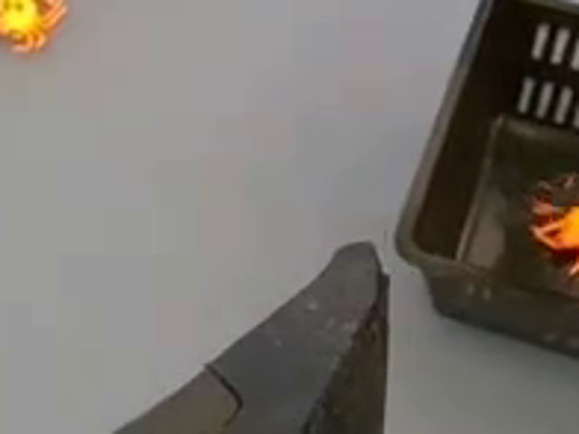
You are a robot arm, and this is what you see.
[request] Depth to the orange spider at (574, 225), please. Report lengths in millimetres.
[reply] That's 311 millimetres.
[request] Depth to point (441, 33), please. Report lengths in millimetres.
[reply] That's 372 millimetres.
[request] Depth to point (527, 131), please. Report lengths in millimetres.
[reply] That's 337 millimetres.
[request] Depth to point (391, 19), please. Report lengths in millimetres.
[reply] That's 376 millimetres.
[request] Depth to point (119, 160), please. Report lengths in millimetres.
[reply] That's 338 millimetres.
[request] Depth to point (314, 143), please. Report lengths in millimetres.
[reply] That's 342 millimetres.
